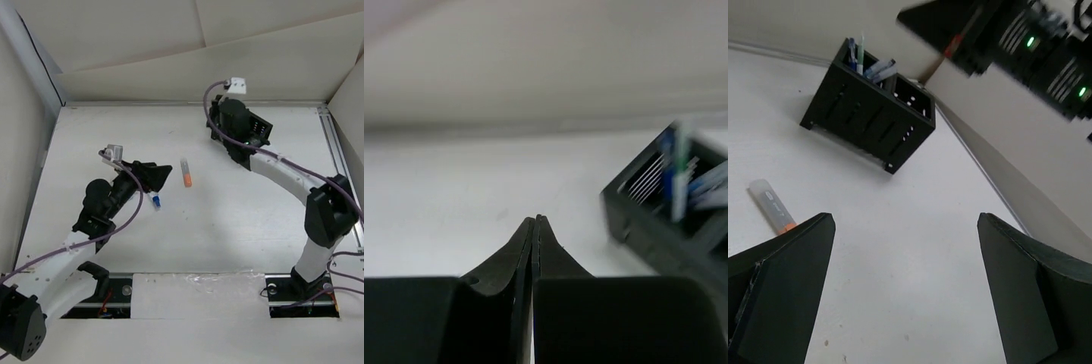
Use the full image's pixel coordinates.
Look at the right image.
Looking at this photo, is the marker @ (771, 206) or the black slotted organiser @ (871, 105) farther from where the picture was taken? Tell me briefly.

The farther one is the black slotted organiser.

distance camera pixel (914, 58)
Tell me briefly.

The depth is 33.6 inches.

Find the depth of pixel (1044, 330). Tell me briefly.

That's 2.9 inches.

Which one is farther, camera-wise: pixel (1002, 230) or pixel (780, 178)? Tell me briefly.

Pixel (780, 178) is farther.

